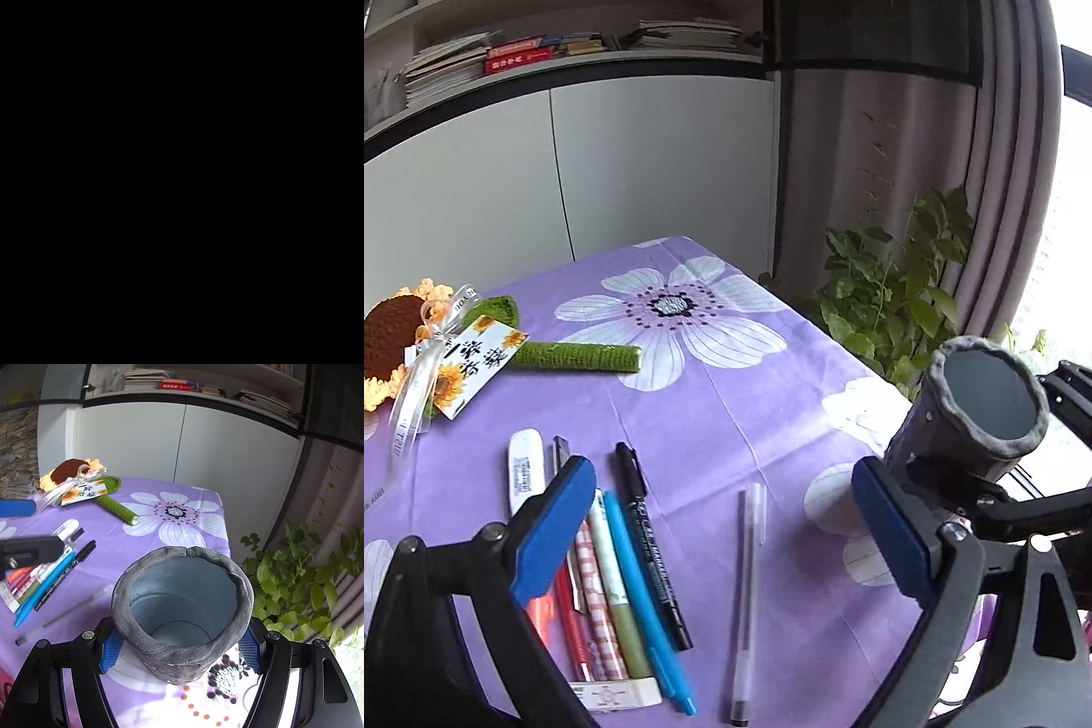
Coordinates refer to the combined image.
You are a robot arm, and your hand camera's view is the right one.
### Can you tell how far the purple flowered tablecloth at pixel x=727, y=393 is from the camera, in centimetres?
27 centimetres.

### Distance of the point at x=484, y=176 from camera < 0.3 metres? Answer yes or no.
No.

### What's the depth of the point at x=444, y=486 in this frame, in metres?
0.18 metres.

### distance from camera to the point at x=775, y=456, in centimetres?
22 centimetres.

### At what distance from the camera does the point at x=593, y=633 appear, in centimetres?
13 centimetres.

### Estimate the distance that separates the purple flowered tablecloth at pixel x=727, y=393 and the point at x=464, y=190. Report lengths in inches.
25 inches.

